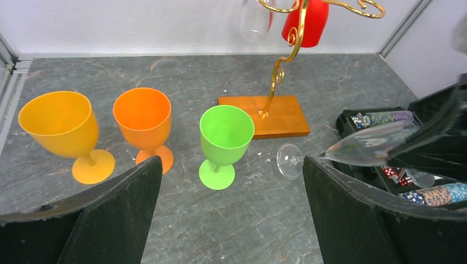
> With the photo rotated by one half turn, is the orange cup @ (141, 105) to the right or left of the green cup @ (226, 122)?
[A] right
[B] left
[A]
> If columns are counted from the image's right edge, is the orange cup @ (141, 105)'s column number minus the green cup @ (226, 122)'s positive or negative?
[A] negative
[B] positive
[B]
